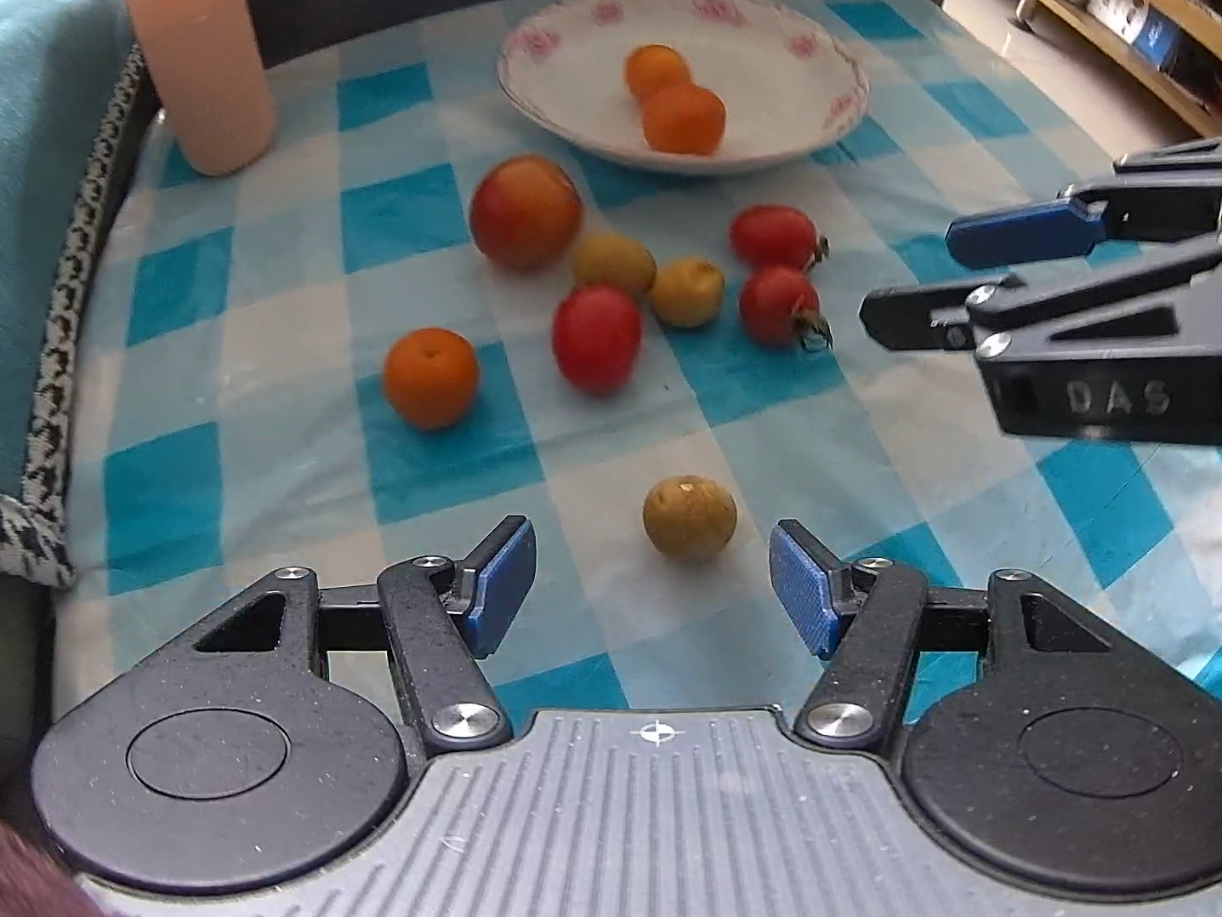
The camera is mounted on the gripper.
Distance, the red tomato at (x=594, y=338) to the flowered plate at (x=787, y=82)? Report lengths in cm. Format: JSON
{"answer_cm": 20}

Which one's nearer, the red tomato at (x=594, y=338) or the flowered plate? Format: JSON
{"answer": "red tomato"}

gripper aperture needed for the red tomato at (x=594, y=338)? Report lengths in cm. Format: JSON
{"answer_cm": 3}

